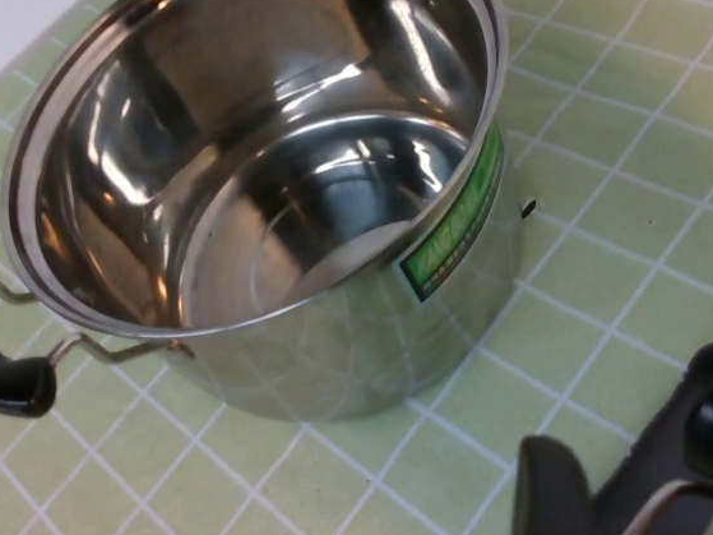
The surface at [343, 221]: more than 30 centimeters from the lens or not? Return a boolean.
true

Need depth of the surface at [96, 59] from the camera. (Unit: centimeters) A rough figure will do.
40 centimeters

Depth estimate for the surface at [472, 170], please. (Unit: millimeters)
298 millimeters

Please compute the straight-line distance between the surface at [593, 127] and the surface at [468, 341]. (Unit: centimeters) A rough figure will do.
15 centimeters

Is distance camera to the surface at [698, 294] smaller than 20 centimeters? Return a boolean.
false

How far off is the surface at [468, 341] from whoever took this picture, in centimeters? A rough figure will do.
38 centimeters

